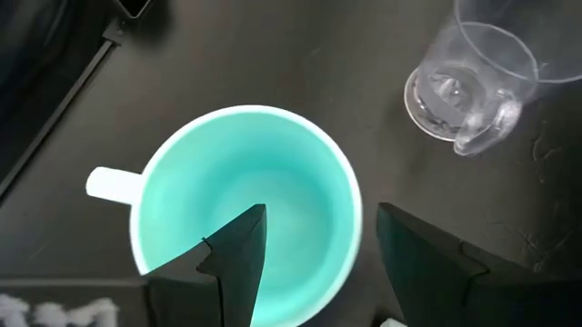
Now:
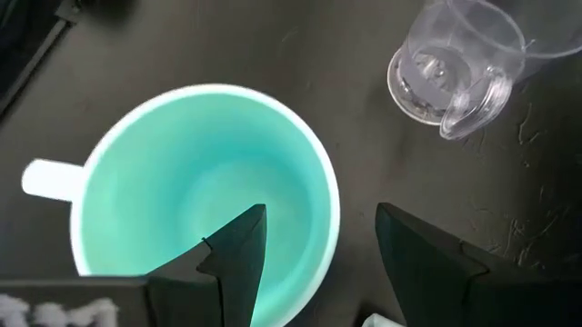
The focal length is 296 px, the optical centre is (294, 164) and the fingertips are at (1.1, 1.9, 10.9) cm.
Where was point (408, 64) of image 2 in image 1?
[424, 84]
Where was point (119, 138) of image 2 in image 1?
[169, 151]
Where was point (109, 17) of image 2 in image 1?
[149, 39]
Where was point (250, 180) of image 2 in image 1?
[274, 188]
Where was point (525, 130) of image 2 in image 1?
[539, 147]
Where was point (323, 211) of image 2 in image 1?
[347, 220]
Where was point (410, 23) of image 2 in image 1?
[426, 46]
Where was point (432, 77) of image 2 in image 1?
[447, 96]
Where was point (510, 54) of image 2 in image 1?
[520, 79]
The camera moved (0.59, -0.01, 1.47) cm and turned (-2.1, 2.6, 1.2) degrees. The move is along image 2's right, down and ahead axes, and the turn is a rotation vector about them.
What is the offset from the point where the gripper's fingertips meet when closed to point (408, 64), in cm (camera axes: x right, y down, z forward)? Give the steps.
Same point in image 1: (424, 84)
Lens distortion: small
Corrected for the turn = (424, 84) rotated by (2.1, -2.6, -1.2) degrees = (408, 71)
Shift in y = 71 - 64 = 7 px, too small to triangulate
Depth by eye ≈ 17.7 cm
Right of the camera = (x - centre x) · depth / focal length = (408 - 294) · 17.7 / 296 = 6.8 cm
Down from the camera = (y - centre y) · depth / focal length = (64 - 164) · 17.7 / 296 = -6.0 cm
Offset = (right, down, depth) - fingertips = (6.8, -6.0, 17.7) - (1.1, 1.9, 10.9) = (5.7, -7.9, 6.8) cm
Between the fingers? no
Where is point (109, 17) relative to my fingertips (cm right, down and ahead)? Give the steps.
Same point in image 1: (149, 39)
Lens distortion: small, but the point shifts too little to triangulate reliably
Depth by eye ≈ 24.1 cm
Right of the camera ≈ -15.3 cm
Down from the camera ≈ -12.1 cm
Offset = (right, down, depth) - fingertips = (-15.3, -12.1, 24.1) - (1.1, 1.9, 10.9) = (-16.4, -14.0, 13.2) cm
Between the fingers? no
